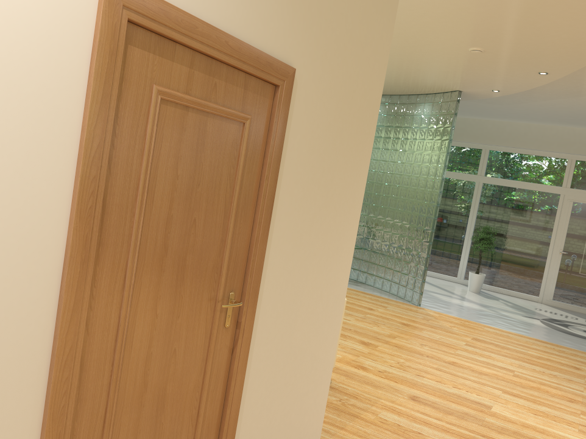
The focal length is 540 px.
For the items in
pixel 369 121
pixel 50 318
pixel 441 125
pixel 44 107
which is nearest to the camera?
pixel 44 107

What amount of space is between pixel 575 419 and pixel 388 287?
4.58 meters

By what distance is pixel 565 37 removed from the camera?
5.04m

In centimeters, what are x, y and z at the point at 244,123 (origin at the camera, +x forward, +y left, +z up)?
(215, 19, 38)

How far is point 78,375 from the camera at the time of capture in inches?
65.4

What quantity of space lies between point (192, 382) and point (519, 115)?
31.8 feet

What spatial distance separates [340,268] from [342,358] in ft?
7.61

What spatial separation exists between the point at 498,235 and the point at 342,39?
9550 millimetres

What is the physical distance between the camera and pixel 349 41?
109 inches

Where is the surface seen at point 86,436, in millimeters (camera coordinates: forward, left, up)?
(1732, 666, -698)

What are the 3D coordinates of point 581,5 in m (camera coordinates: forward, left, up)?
(4.26, -2.26, 1.68)

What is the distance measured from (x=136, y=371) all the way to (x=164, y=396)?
22cm

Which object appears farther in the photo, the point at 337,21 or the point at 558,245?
the point at 558,245

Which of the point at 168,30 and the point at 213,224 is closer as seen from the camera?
the point at 168,30

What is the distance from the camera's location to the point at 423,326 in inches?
281

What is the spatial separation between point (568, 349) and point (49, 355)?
7.33m

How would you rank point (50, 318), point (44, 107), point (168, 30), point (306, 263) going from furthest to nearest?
1. point (306, 263)
2. point (168, 30)
3. point (50, 318)
4. point (44, 107)

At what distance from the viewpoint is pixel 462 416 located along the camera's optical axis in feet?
14.1

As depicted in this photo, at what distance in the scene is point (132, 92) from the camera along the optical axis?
1.64 meters

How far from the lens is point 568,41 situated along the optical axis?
16.9 ft

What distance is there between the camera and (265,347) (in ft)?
8.53

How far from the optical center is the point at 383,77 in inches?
127

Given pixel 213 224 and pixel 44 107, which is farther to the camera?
pixel 213 224
